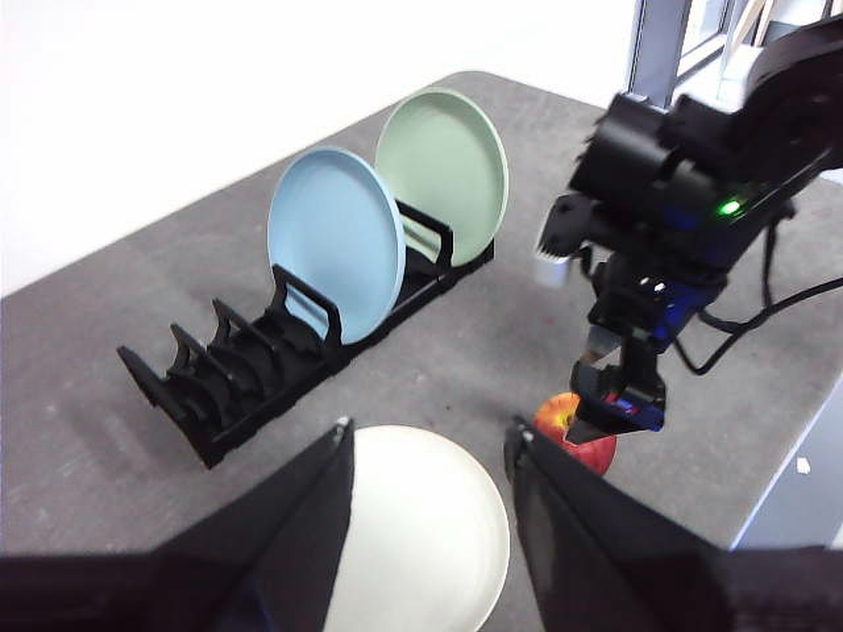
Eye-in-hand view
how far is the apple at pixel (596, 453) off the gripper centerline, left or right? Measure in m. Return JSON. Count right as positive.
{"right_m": 0.130}

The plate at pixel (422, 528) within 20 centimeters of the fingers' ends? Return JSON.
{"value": false}

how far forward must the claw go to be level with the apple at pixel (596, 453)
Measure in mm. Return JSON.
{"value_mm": 292}

